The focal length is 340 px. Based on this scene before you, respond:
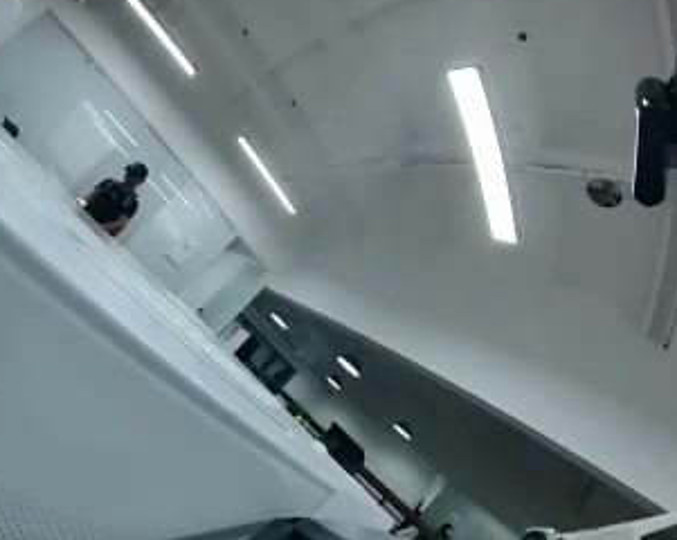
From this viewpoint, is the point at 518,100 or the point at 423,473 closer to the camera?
the point at 518,100

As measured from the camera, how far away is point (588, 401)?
2599 mm

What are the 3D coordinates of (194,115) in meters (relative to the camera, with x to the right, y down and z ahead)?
(-2.009, -2.338, 4.720)

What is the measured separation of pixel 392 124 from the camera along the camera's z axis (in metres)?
3.791

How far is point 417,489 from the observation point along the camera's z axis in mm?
4851

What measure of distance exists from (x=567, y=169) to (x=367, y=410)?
4.914 metres

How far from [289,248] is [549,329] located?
4093 millimetres

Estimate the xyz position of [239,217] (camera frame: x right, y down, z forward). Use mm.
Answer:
(-1530, -867, 5309)

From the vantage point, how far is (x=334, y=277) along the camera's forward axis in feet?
16.912

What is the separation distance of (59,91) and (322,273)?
4.563 meters

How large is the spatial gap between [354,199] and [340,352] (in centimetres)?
244.7

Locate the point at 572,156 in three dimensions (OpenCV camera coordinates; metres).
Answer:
(1.803, -0.947, 2.488)

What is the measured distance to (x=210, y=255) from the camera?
16.938ft

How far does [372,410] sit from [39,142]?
6.538 meters

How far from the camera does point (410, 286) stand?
4.376m

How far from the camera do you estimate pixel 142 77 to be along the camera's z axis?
4225 mm

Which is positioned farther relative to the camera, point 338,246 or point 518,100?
point 338,246

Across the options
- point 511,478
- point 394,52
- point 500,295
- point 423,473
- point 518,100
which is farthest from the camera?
point 423,473

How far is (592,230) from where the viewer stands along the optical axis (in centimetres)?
274.0

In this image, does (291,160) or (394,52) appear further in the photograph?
(291,160)

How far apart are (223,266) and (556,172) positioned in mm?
4598

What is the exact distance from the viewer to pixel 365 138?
4.234 metres

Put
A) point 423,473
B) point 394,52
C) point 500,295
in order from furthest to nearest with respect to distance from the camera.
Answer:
point 423,473, point 500,295, point 394,52
